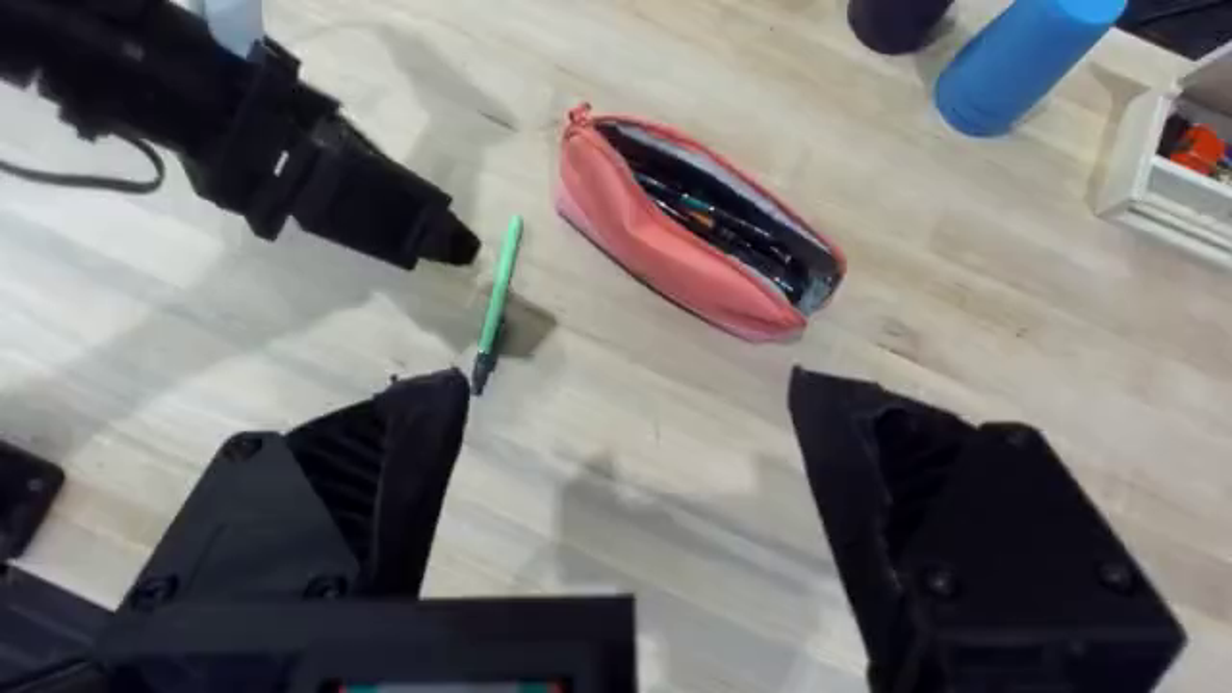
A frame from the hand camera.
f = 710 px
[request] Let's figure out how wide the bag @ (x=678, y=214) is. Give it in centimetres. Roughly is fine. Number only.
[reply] 10
